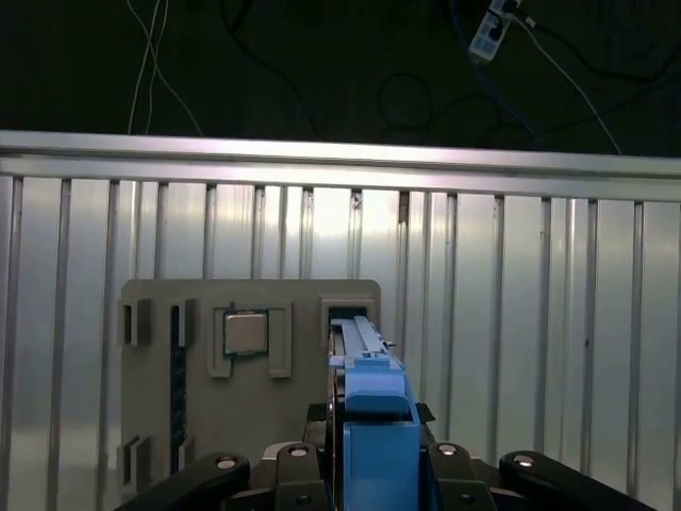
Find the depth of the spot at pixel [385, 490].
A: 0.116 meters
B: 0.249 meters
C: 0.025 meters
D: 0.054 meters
A: 0.116 meters
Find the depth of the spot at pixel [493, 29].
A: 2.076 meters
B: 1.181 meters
B: 1.181 meters
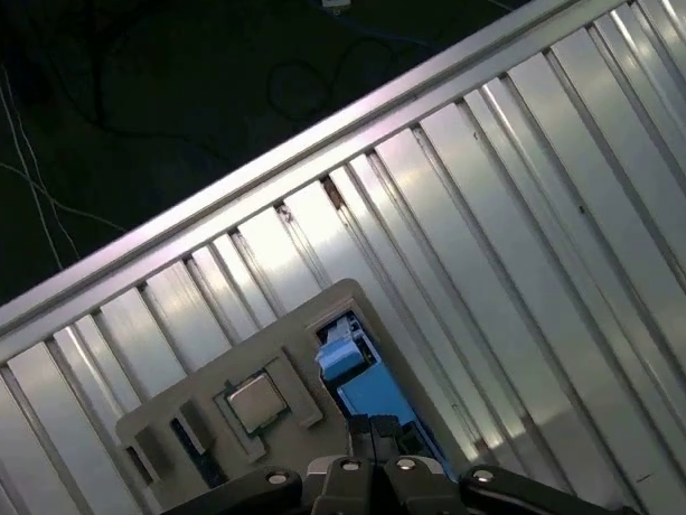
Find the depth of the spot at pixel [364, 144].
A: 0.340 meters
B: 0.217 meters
A: 0.340 meters
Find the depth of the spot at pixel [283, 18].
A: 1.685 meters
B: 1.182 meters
B: 1.182 meters
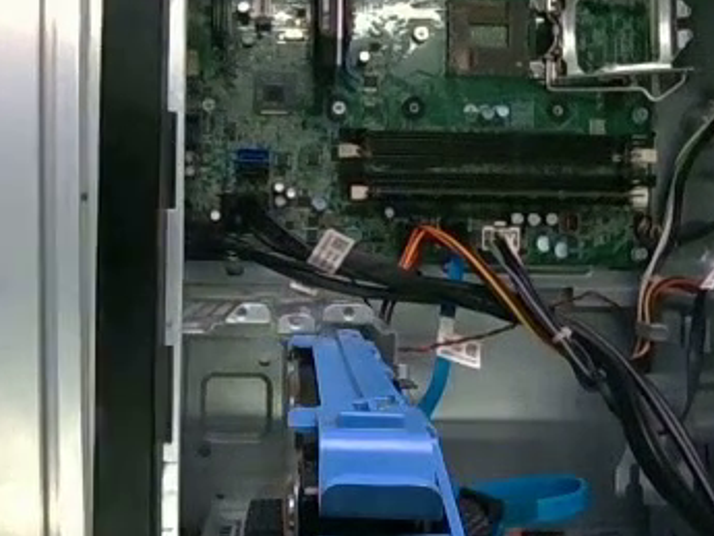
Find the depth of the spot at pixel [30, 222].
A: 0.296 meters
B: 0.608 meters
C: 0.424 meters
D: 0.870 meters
C: 0.424 meters
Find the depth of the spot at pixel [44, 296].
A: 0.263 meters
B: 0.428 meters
B: 0.428 meters
